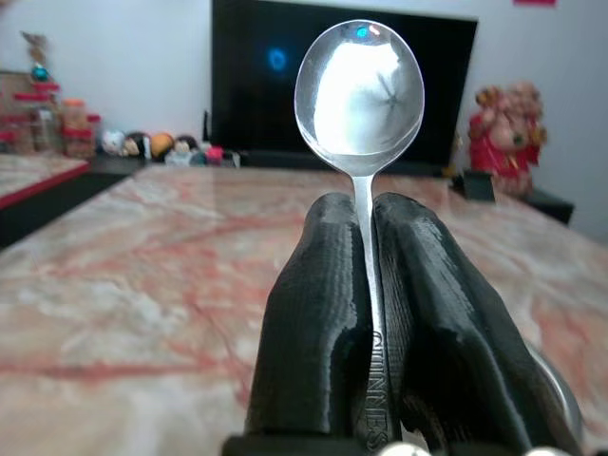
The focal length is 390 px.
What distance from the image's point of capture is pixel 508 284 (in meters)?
0.474

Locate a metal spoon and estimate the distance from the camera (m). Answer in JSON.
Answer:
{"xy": [360, 89], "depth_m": 0.118}

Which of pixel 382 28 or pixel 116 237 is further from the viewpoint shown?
pixel 116 237

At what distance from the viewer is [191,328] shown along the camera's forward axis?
356mm

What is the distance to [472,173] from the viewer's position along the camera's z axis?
0.859 meters

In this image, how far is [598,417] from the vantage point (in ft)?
0.935

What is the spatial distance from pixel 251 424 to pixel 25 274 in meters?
0.479

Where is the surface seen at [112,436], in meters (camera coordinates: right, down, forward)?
(-0.122, 0.141, 0.246)

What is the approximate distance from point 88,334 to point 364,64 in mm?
340

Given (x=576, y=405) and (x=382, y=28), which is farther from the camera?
(x=576, y=405)

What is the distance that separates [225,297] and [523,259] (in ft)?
1.406

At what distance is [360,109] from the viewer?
4.64 inches

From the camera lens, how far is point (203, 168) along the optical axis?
973 mm

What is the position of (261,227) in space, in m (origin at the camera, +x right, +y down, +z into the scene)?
(-0.063, 0.011, 0.608)

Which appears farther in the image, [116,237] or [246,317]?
[116,237]

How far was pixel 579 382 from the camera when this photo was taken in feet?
1.043

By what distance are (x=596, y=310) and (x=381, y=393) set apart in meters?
0.487

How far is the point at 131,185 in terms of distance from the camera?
795 mm
